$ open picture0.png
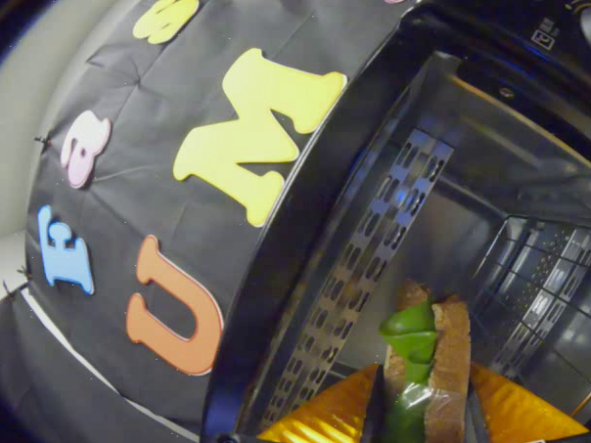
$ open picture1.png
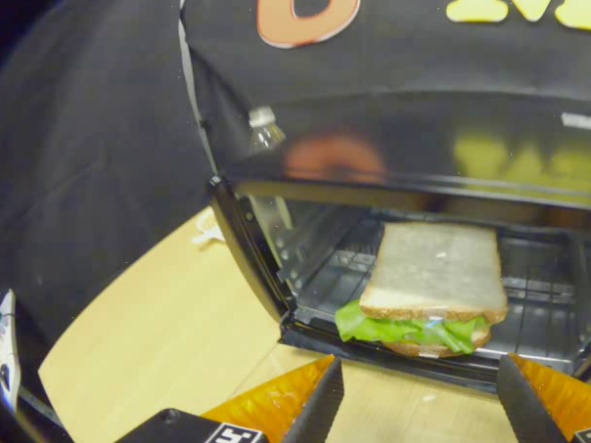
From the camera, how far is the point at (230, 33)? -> 27.6 inches
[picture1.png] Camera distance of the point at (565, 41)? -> 11.6 inches
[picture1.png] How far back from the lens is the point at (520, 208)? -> 4.0 inches
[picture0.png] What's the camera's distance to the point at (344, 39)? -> 20.8 inches
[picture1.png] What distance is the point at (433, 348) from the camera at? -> 7.6 inches
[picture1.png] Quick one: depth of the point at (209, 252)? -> 21.1 inches
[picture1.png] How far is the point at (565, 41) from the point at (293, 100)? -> 23.2 inches
